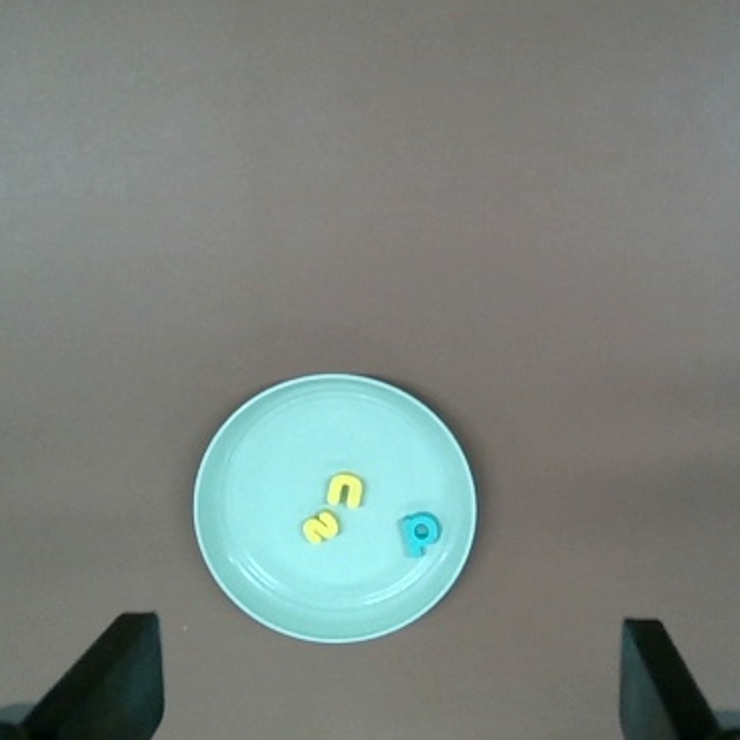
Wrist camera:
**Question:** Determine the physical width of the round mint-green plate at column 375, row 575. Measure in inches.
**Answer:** Roughly 7.8 inches

